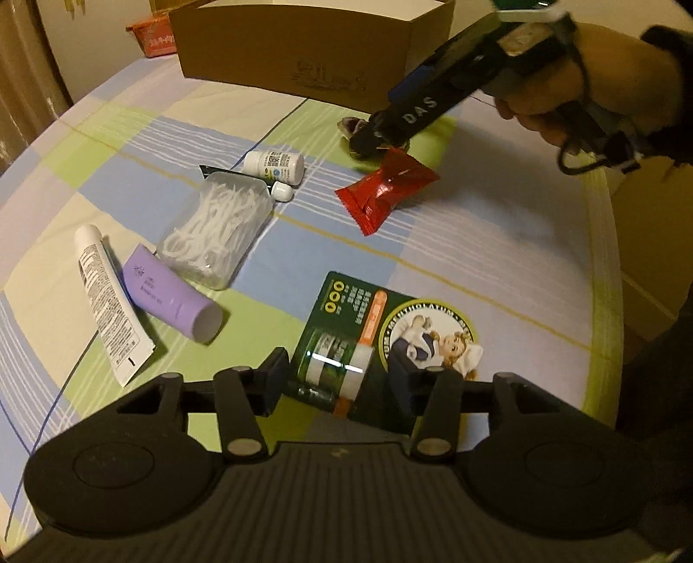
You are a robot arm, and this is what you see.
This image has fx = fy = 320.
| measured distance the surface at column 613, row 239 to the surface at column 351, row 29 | 344mm |
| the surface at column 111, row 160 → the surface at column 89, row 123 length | 163mm |
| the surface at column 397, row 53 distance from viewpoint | 248mm |
